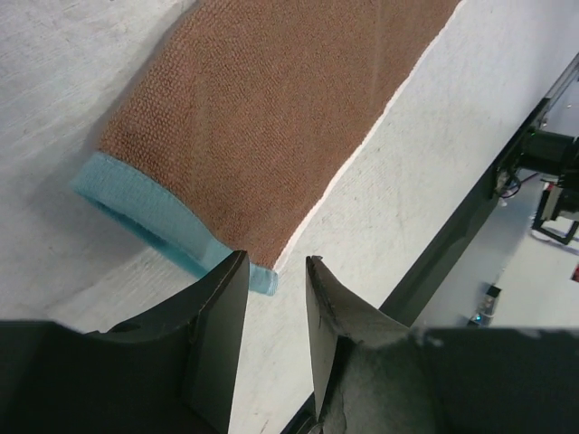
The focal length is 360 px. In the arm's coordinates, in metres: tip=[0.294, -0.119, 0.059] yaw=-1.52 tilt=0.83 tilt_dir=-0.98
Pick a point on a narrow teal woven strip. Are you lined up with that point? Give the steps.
Narrow teal woven strip: at (113, 185)
Spot straight below the gripper: (221, 226)
Gap right in the image ≈ -0.047 m
Gap up in the image ≈ 0.039 m
Image right, in the arm's axes = (cos(yaw), sin(yaw)) = (cos(-1.52), sin(-1.52)) = (0.051, -0.999)
Image up, in the arm's axes = (-sin(yaw), cos(yaw)) = (0.999, 0.051)
Move = gap right · image right + gap up · image up = -0.047 · (0.051, -0.999) + 0.039 · (0.999, 0.051) = (0.037, 0.049) m
Target = tip + move = (0.294, -0.119) + (0.037, 0.049) = (0.331, -0.070) m
Length of the move = √(0.037² + 0.049²) = 0.061 m
Lined up (within 0.02 m)? 0.061 ≥ 0.02, so no
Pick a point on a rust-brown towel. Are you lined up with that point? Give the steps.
Rust-brown towel: at (258, 99)
Spot straight below the gripper: (221, 226)
Gap right in the image ≈ 0.028 m
Gap up in the image ≈ 0.058 m
Image right, in the arm's axes = (cos(yaw), sin(yaw)) = (cos(-1.52), sin(-1.52)) = (0.051, -0.999)
Image up, in the arm's axes = (-sin(yaw), cos(yaw)) = (0.999, 0.051)
Move = gap right · image right + gap up · image up = 0.028 · (0.051, -0.999) + 0.058 · (0.999, 0.051) = (0.059, -0.025) m
Target = tip + move = (0.294, -0.119) + (0.059, -0.025) = (0.353, -0.144) m
Length of the move = √(0.059² + (-0.025)²) = 0.064 m
Lined up (within 0.02 m)? 0.064 ≥ 0.02, so no
